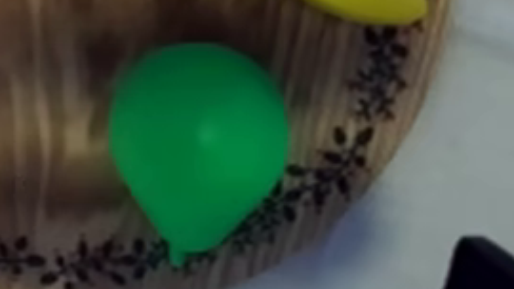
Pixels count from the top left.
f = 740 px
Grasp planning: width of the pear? 6.8 cm, roughly.
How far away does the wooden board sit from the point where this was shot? Maybe 32.0 cm.
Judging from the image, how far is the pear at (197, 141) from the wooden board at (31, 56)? Somewhere around 9.9 cm.
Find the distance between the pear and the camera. Looks like 26.4 cm.
